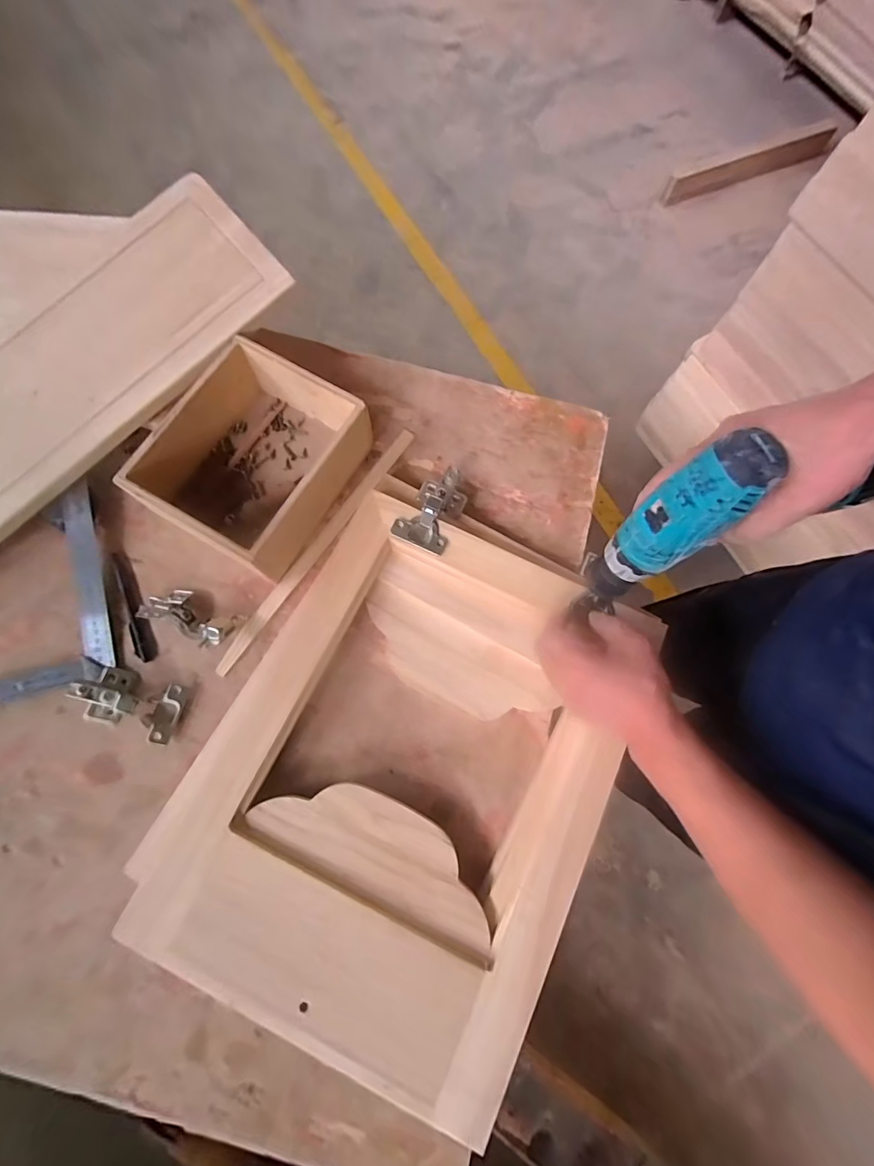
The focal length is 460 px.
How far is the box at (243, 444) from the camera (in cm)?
51.9
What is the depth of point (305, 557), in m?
0.537
